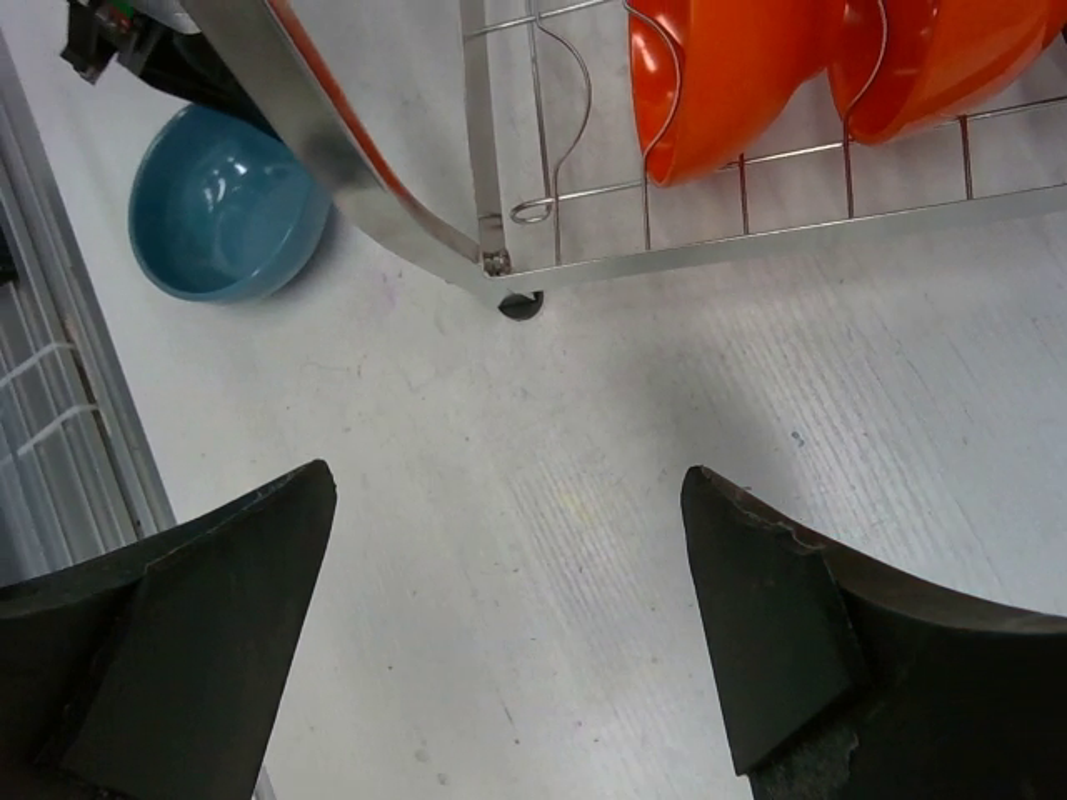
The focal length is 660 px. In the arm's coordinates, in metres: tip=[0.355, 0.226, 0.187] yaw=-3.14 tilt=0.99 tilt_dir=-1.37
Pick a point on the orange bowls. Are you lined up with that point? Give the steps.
Orange bowls: at (734, 75)
Spot straight below the gripper: (623, 469)
Error right in the picture ≈ 0.052 m
Error up in the picture ≈ 0.116 m
Picture right, in the arm's axes = (cos(yaw), sin(yaw)) = (cos(-3.14), sin(-3.14)) = (-1.000, -0.002)
Picture up, in the arm's axes = (-sin(yaw), cos(yaw)) = (0.002, -1.000)
Move = error right * picture right + error up * picture up = 0.052 * (-1.000, -0.002) + 0.116 * (0.002, -1.000) = (-0.052, -0.116) m
New position = tip + move = (0.355, 0.226) + (-0.052, -0.116) = (0.303, 0.110) m
Distance to move = sqrt((-0.052)^2 + (-0.116)^2) = 0.127 m
Lined up (within 0.02 m)? 0.127 >= 0.02, so no
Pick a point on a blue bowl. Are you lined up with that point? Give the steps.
Blue bowl: at (225, 200)
Spot straight below the gripper: (623, 469)
Error right in the picture ≈ -0.224 m
Error up in the picture ≈ 0.148 m
Picture right, in the arm's axes = (cos(yaw), sin(yaw)) = (cos(-3.14), sin(-3.14)) = (-1.000, -0.002)
Picture up, in the arm's axes = (-sin(yaw), cos(yaw)) = (0.002, -1.000)
Move = error right * picture right + error up * picture up = -0.224 * (-1.000, -0.002) + 0.148 * (0.002, -1.000) = (0.224, -0.148) m
New position = tip + move = (0.355, 0.226) + (0.224, -0.148) = (0.579, 0.078) m
Distance to move = sqrt(0.224^2 + (-0.148)^2) = 0.268 m
Lined up (within 0.02 m)? 0.268 >= 0.02, so no
